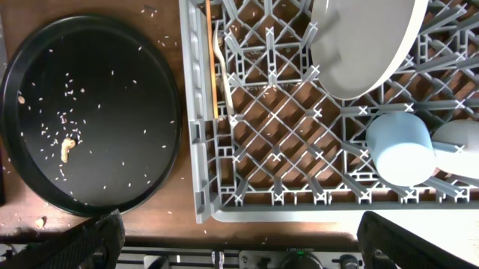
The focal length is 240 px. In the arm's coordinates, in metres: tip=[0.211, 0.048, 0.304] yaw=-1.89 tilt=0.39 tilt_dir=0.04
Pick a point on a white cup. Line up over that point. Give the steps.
White cup: pixel (398, 138)
Spot straight below the gripper: (264, 143)
Error right in the picture ≈ 0.160 m
Error up in the picture ≈ 0.019 m
Picture right, in the arm's axes = (cos(yaw), sin(yaw)) = (cos(-1.89), sin(-1.89)) = (-0.314, -0.949)
Picture up, in the arm's axes = (-sin(yaw), cos(yaw)) = (0.949, -0.314)
Move = error right · picture right + error up · picture up = 0.160 · (-0.314, -0.949) + 0.019 · (0.949, -0.314) = (-0.032, -0.158) m
Goal = tip + move = (0.211, 0.048) + (-0.032, -0.158) = (0.179, -0.110) m
Length of the move = √((-0.032)² + (-0.158)²) = 0.161 m
Lined up before moving (within 0.02 m)? 0.161 ≥ 0.02, so no
